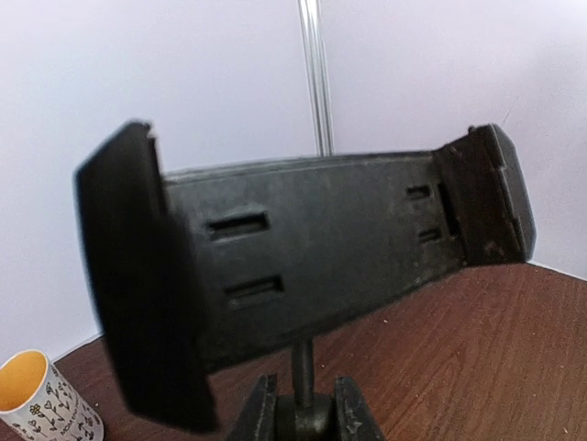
From the lens, the clamp seen at x=312, y=248 is about 48 mm away.
Point x=473, y=324 lies at roughly 350 mm from the camera.
The distance between the lens and point x=226, y=240 is 43 mm.
The range from the camera to point x=33, y=259 is 342 mm.
Weighing point x=358, y=373 against point x=549, y=209 for camera distance, the nearer is point x=358, y=373.
In the real scene, point x=33, y=259 and the clamp seen at x=312, y=248 are separated by 501 mm, point to point.
Along the camera's viewing axis, point x=227, y=227 is 44 mm out.
The image puts point x=529, y=429 at a depth of 206 mm.
